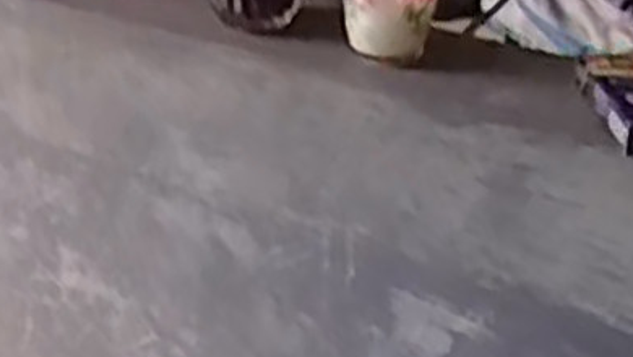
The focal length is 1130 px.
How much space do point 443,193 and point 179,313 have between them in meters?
0.253

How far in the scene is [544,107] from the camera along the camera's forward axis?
61.9 cm

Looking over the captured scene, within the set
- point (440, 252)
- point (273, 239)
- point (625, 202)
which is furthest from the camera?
point (273, 239)

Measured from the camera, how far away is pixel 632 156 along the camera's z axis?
58.5 centimetres

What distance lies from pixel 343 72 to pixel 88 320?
32.4cm

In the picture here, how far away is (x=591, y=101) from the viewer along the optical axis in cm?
61.8

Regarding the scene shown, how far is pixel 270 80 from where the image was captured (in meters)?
0.711

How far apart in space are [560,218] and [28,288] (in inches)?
18.07

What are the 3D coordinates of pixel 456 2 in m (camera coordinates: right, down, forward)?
(0.241, -0.302, 1.928)

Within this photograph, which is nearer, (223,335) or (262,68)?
(262,68)

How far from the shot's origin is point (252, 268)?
30.39 inches

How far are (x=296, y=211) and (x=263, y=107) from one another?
71 millimetres

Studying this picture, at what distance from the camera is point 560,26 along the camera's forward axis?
1.731 meters

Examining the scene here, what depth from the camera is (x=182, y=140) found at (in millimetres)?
761

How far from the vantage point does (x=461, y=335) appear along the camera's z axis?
2.307ft

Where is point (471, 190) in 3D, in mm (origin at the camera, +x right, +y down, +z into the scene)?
(90, 7, 657)

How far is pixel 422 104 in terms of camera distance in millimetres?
662

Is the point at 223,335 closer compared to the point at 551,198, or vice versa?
the point at 551,198

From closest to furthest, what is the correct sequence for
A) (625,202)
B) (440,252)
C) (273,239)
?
(625,202), (440,252), (273,239)

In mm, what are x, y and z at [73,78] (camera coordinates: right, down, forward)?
(-168, -69, 785)

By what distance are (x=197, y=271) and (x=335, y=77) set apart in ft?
0.632

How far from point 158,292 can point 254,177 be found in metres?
0.142

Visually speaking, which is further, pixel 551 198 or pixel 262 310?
pixel 262 310
